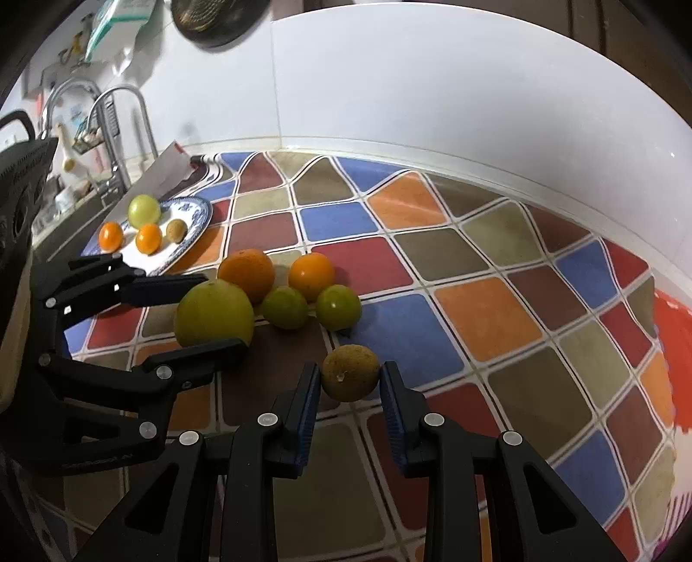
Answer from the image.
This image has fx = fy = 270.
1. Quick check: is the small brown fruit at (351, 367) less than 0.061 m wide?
Yep
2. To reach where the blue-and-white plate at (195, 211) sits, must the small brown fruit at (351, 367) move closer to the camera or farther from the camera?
Farther
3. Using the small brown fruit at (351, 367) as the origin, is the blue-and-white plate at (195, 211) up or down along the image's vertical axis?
Up
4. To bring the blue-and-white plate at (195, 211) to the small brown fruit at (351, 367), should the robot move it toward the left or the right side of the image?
Right
